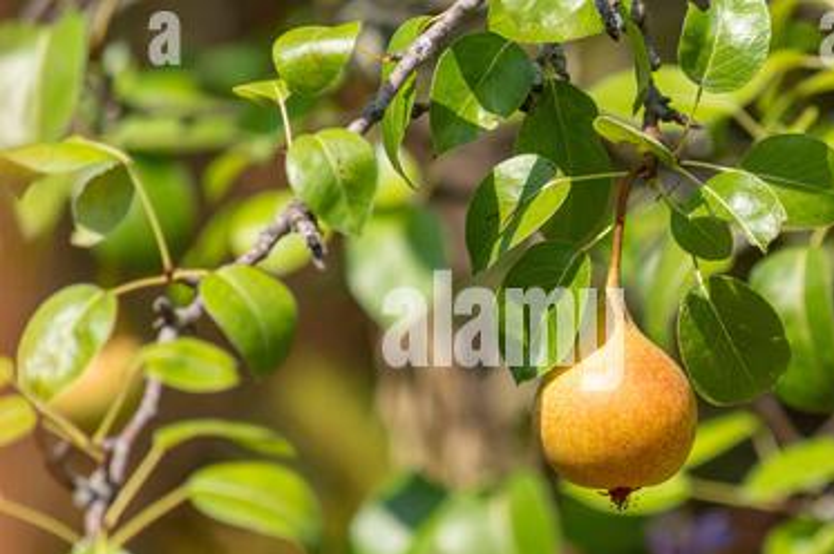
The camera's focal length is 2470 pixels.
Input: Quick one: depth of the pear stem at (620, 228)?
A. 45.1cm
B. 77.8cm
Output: B.
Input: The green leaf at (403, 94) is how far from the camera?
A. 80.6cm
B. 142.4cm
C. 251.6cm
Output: A.
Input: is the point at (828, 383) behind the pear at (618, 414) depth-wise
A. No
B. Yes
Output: B.
